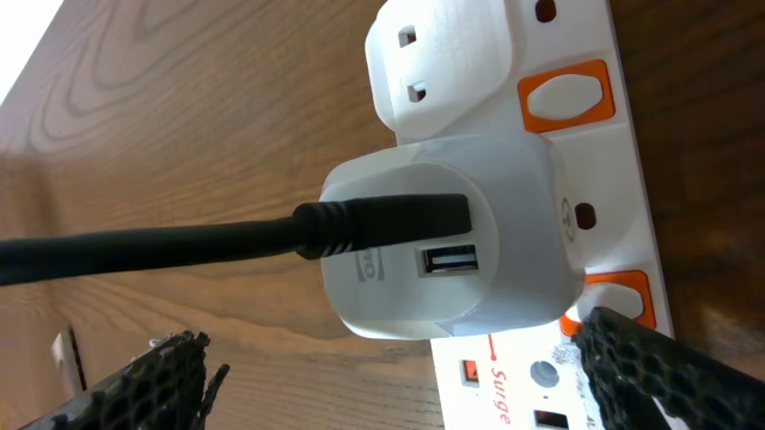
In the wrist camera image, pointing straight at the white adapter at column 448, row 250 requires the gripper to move up.
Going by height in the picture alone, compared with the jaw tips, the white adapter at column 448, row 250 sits higher.
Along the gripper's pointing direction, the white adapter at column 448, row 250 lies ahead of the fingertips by 5 millimeters.
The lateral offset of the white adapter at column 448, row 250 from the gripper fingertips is 16 millimeters to the right.
